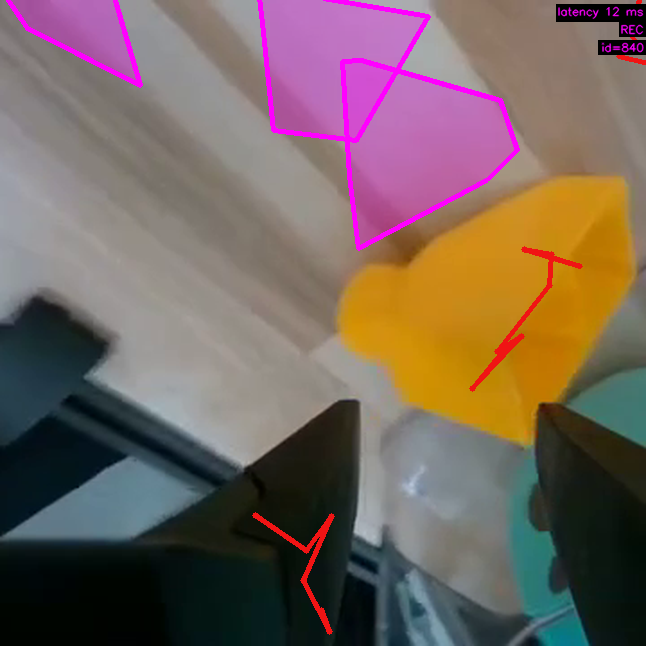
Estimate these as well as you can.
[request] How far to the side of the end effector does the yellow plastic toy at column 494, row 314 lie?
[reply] 0.012 metres to the right
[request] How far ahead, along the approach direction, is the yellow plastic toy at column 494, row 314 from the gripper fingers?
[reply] 0.028 metres
